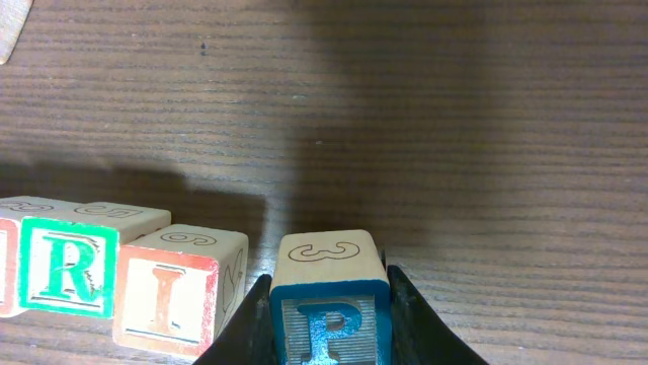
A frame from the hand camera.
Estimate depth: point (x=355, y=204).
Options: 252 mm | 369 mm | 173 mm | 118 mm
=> 118 mm
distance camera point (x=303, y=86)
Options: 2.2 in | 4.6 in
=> 4.6 in
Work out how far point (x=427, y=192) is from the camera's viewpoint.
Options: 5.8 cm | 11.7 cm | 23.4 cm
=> 11.7 cm
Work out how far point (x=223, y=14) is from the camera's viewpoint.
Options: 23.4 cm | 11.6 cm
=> 11.6 cm
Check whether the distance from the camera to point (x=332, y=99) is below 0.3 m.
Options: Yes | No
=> Yes
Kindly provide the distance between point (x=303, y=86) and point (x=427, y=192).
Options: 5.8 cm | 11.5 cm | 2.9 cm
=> 5.8 cm
